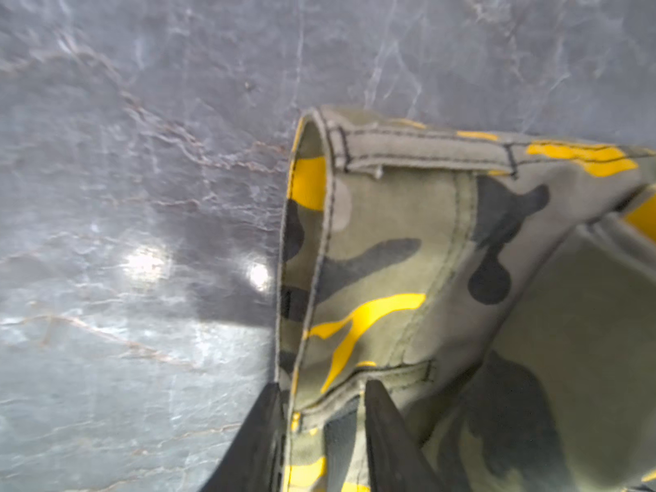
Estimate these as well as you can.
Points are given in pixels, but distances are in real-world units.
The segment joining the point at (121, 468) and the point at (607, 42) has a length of 0.257m.
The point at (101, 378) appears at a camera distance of 0.098m.
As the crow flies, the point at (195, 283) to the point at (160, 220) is 0.023m.
